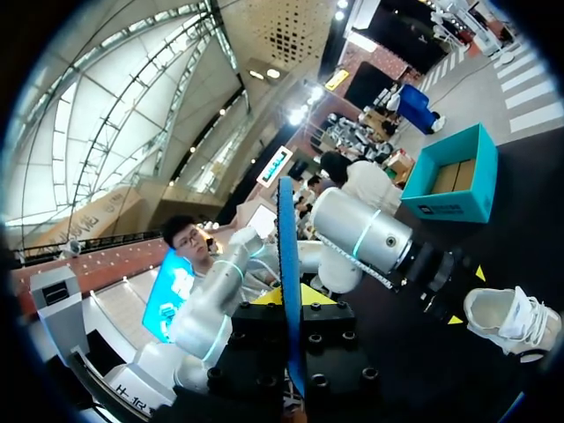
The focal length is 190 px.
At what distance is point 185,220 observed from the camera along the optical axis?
832 millimetres

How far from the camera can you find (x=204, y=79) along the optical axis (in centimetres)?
354.0

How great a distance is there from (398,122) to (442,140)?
4931mm

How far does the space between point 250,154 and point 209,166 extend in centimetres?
167.0

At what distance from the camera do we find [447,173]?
590 millimetres

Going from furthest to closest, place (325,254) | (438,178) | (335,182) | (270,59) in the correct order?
(270,59)
(335,182)
(438,178)
(325,254)

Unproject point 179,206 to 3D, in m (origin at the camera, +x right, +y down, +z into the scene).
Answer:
(-3.915, -0.347, 5.452)

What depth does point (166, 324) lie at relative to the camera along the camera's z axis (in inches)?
45.73

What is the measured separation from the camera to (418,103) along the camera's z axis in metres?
2.021

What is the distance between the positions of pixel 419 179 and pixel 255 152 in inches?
271.83

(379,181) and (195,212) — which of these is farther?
(195,212)

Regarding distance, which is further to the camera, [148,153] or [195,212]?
[195,212]

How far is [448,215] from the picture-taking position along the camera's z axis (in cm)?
46.0

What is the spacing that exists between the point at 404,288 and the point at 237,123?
273.69 inches

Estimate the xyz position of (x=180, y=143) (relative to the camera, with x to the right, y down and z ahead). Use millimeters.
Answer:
(-3319, -2141, 4352)

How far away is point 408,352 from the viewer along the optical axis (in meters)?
0.333

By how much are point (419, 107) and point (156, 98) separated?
523.6 cm

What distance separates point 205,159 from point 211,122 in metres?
1.364

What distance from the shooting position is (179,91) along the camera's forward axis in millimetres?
3142

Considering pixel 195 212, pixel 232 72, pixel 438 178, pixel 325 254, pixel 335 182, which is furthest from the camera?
pixel 195 212

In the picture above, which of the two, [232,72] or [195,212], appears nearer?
[232,72]

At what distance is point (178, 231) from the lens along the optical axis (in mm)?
795

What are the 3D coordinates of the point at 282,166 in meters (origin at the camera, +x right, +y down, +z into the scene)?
(-0.453, -1.913, 6.823)
